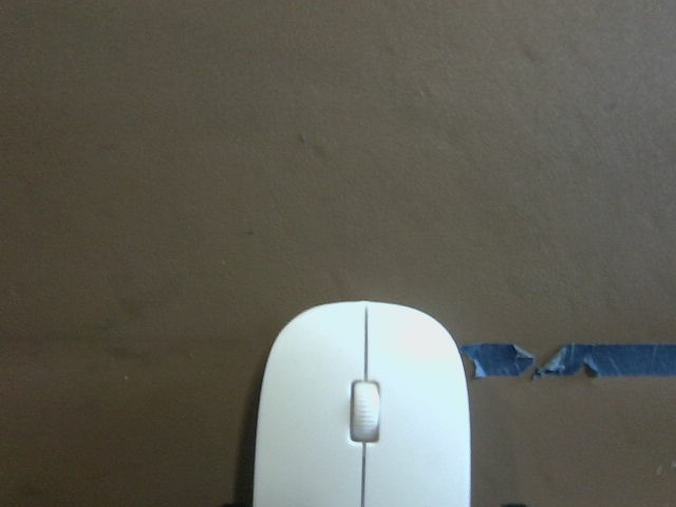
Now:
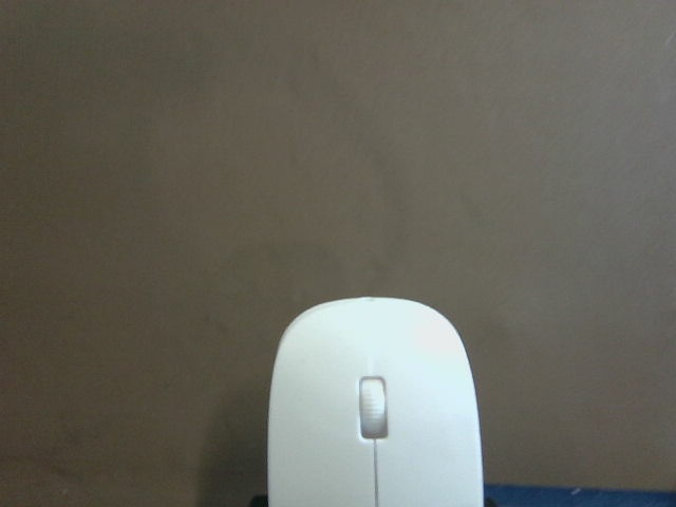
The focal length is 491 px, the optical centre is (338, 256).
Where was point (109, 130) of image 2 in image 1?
out of view
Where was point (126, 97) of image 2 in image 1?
out of view
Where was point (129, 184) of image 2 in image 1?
out of view
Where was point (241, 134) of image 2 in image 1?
out of view
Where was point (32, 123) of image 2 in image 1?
out of view
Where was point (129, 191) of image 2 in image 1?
out of view
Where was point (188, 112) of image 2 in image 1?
out of view
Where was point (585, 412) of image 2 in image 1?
out of view
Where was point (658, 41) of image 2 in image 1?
out of view
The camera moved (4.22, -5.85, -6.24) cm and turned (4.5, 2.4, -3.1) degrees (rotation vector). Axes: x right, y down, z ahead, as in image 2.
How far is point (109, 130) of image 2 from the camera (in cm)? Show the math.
Same point in image 1: out of view, so can't triangulate
Depth by eye ≈ 21.5 cm
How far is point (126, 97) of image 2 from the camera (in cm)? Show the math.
Same point in image 1: out of view, so can't triangulate
Depth by eye ≈ 21.5 cm
